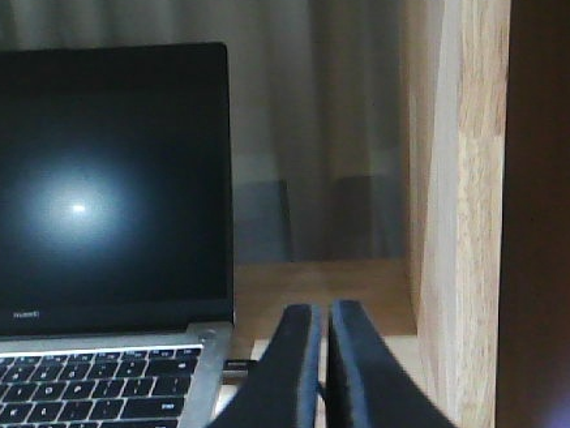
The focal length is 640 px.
Range to the surface at (x=479, y=85)? Say it as you would aloud. twenty-four centimetres
What's the depth to the surface at (x=121, y=326)? Say it as you would aloud. fifty centimetres
Relative to the camera, is the surface at (x=227, y=133) farther off than the surface at (x=466, y=324)? Yes or no? yes
Which is closer to where the photo was taken from, the surface at (x=115, y=420) or the surface at (x=165, y=256)? the surface at (x=115, y=420)
Find the distance between the surface at (x=125, y=168) and the camera. Say it as you would aloud. fifty-one centimetres
